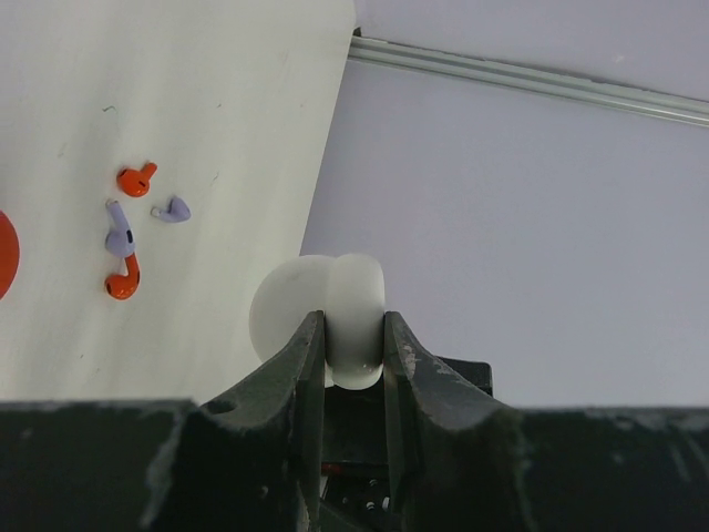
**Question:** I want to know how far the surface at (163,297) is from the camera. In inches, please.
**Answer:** About 12.4 inches from the camera.

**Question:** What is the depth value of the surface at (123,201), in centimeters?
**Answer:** Roughly 24.8 centimeters.

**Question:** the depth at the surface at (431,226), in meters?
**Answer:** It's 0.764 meters away.

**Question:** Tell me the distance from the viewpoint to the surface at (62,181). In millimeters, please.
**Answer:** I'd say 201 millimeters.

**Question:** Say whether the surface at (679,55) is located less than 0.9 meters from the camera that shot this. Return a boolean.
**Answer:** True

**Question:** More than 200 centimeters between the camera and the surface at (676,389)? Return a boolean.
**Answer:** False

